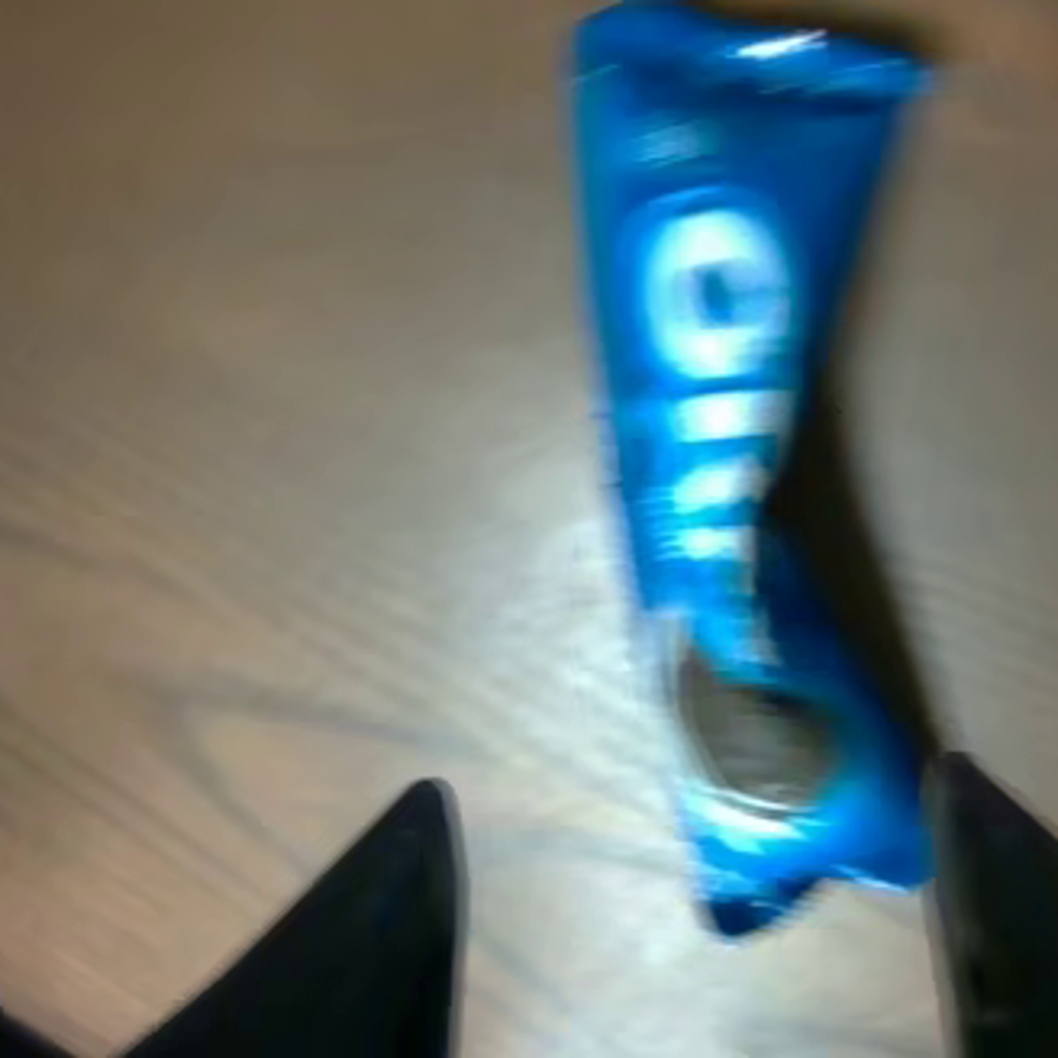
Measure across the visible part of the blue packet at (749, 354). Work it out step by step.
Physical size ≈ 20.1 cm
Opposite edges: (747, 26), (755, 926)
Size in pixels = sqrt((755 - 747)^2 + (926 - 26)^2) = 900 px
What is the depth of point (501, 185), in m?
0.227
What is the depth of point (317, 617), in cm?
27.6
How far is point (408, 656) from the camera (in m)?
0.271
